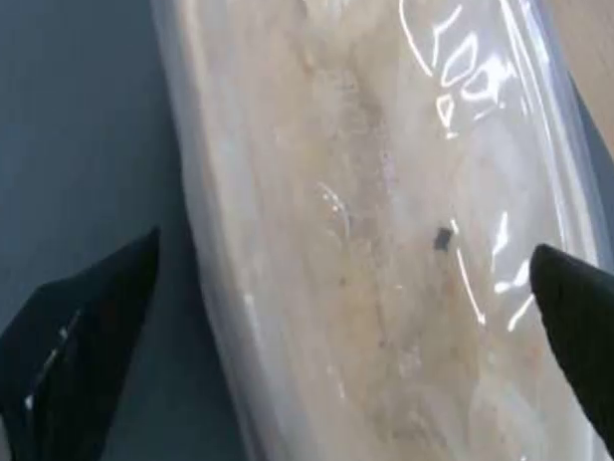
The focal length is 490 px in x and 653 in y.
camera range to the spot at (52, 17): 13.6 cm
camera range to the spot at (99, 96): 14.0 cm
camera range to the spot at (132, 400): 12.7 cm
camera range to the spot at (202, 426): 13.7 cm
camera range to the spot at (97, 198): 13.4 cm
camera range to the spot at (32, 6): 13.4 cm
